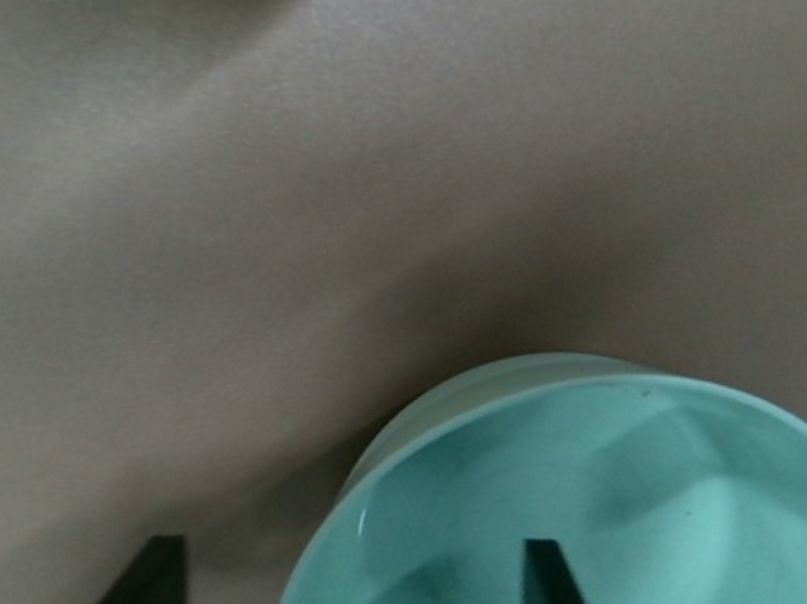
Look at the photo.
### How much more must the gripper move forward for its fingers to be level with the cup @ <711, 521>? Use mm. Roughly is fine. Tell me briefly.
8mm from the fingertips.

### Check: the cup @ <711, 521> lies to the left of the end effector? Yes or no?
No.

### In the gripper's frame, what's the up/down move from the current aim to the cup @ <711, 521>? Use mm. Roughly is fine. Tell me briefly.
Looks like 7mm up.

